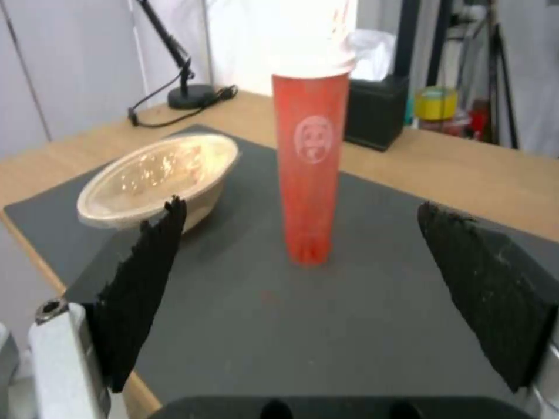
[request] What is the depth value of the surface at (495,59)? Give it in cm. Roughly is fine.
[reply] 193 cm
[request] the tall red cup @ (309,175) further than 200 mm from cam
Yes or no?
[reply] yes
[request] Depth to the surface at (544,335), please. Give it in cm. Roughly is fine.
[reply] 7 cm
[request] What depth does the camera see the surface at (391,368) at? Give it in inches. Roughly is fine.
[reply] 10 in
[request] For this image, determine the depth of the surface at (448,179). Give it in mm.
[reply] 484 mm
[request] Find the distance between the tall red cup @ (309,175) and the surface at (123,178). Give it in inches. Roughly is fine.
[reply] 10 in
